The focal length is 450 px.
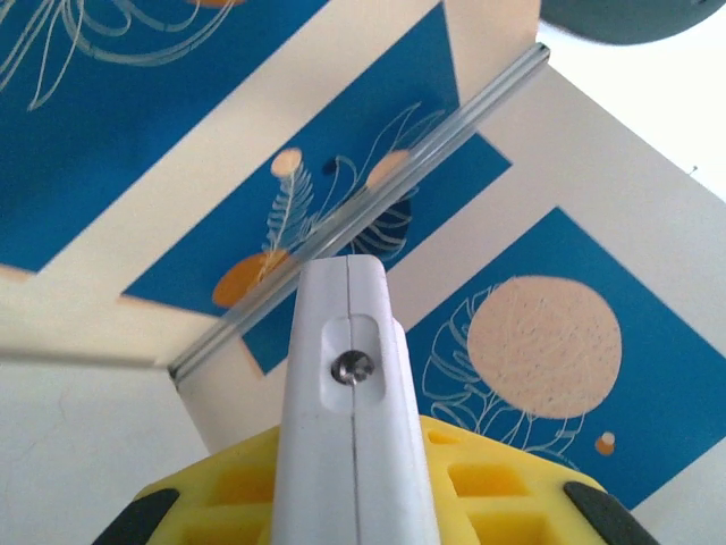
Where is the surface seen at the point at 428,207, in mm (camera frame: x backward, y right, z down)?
(-848, 122, -123)

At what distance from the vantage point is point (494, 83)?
847 millimetres

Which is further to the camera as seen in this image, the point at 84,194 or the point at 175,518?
the point at 84,194

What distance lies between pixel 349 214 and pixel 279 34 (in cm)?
40.5

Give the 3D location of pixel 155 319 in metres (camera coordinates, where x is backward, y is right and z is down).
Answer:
(-0.741, -0.347, 0.080)

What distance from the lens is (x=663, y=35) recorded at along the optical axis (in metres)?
1.52

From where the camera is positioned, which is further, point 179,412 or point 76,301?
point 179,412

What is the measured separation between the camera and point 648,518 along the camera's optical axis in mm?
634

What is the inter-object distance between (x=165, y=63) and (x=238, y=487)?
1.560 feet

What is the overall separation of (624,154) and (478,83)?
0.28 metres

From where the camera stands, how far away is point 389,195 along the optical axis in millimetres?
864

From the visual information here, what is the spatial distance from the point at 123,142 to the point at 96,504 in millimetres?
425

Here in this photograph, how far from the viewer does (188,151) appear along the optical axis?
1.757 ft

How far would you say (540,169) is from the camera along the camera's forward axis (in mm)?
801

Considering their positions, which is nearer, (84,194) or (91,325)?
(84,194)

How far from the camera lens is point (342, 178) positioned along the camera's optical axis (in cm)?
78.1

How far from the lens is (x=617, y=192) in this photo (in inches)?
29.66

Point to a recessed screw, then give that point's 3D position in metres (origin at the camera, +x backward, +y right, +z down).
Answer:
(354, 366), at (-0.055, -0.001, 0.012)
